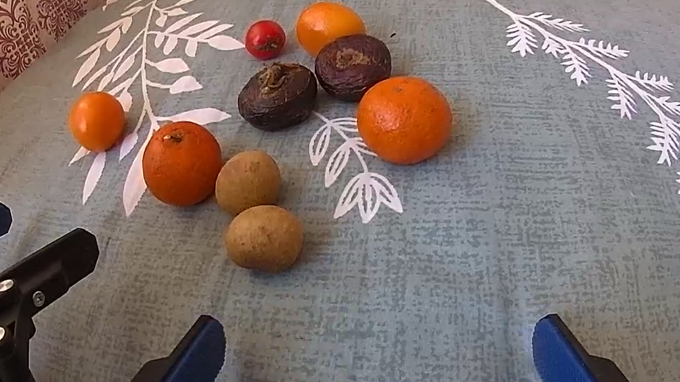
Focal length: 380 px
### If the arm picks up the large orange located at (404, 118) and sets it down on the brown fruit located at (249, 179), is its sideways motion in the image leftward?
Yes

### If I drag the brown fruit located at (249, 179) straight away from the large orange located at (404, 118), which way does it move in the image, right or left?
Left

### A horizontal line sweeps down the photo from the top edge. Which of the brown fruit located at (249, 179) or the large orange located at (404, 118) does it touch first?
The large orange

